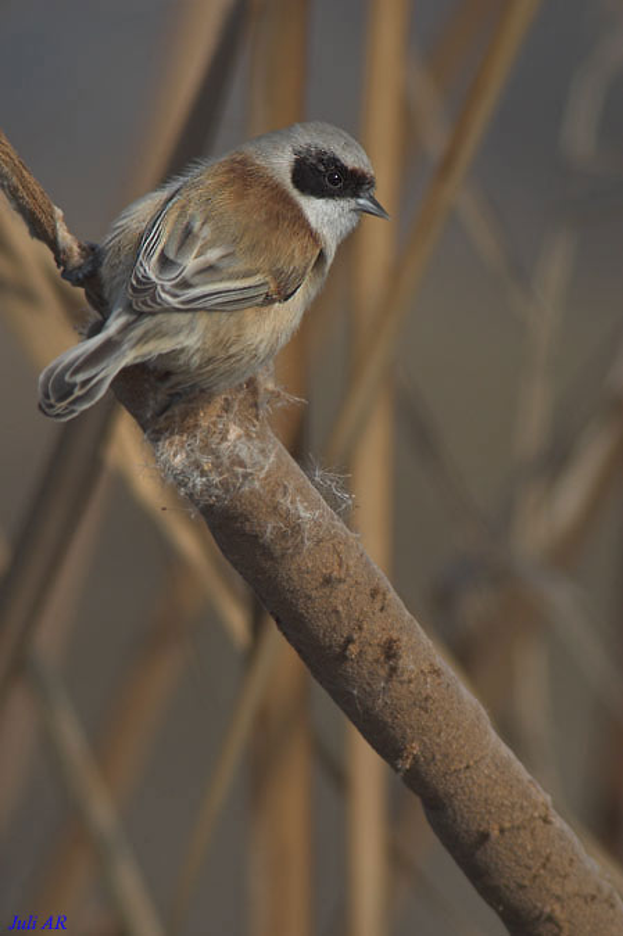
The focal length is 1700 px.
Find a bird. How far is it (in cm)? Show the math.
Pixel: (219, 265)
Endpoints: (47, 415), (358, 143)
Apparent span = sqrt((358 - 47)**2 + (415 - 143)**2) = 413 px
True span ~ 9.5 cm
Depth = focal length * true span / apparent span = 1700 * 9.5 / 413 = 39.1 cm
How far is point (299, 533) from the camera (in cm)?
33.4
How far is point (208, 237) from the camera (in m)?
0.392
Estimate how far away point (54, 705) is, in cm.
49.2
